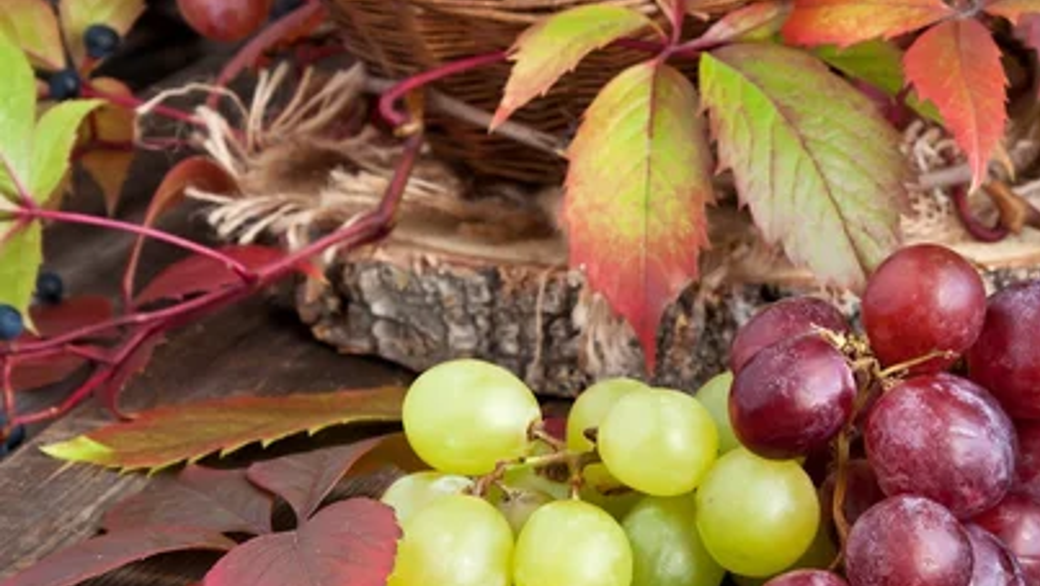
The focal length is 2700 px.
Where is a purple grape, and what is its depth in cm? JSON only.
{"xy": [943, 442], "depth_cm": 43.0}
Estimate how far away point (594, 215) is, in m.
0.489
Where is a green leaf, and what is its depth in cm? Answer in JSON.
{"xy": [638, 194], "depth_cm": 49.1}
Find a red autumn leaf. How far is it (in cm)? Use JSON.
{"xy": [225, 427], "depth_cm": 49.4}
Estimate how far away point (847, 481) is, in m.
0.455
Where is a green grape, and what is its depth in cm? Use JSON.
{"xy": [452, 569], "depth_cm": 44.4}
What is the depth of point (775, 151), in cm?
49.2
